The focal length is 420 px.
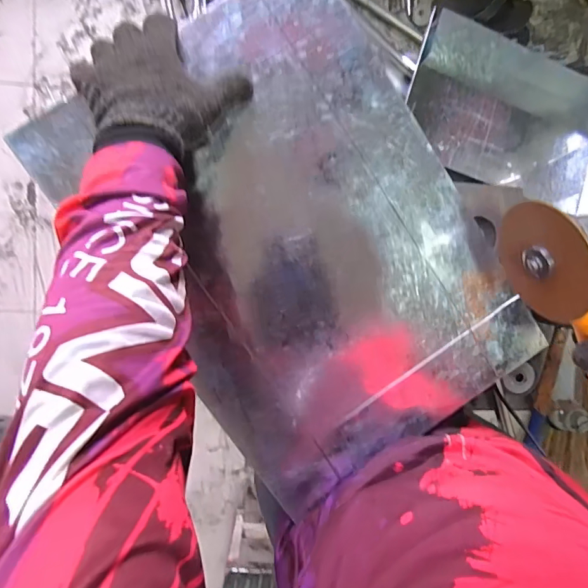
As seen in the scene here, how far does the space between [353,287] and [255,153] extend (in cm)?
17.5

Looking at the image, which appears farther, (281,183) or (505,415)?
(505,415)

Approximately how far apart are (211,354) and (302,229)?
0.544 ft

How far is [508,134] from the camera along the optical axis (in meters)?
0.70

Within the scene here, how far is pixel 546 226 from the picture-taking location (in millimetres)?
304

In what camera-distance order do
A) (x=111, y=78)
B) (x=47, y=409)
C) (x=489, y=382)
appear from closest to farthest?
(x=47, y=409)
(x=111, y=78)
(x=489, y=382)

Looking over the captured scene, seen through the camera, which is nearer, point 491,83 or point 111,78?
point 111,78

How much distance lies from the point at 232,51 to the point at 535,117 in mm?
575

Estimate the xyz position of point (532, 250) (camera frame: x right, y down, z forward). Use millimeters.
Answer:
(196, -35, 326)

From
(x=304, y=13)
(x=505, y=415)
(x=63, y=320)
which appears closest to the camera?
(x=63, y=320)

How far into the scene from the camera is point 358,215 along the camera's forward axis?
449 mm

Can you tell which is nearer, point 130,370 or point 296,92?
point 130,370

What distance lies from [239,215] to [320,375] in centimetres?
19.4

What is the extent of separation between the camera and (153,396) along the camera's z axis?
0.25 meters

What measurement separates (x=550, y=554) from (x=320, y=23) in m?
0.48

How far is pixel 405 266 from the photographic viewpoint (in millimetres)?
460

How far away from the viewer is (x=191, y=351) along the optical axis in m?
0.47

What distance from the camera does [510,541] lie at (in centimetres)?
25.2

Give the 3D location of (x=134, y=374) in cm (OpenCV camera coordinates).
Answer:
(-8.8, 4.5, 24.9)

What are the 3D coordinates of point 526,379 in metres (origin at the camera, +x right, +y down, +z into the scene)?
(0.429, 0.158, 0.737)

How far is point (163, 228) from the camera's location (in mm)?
313

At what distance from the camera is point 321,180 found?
0.45 m

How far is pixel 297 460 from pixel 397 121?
0.39 metres
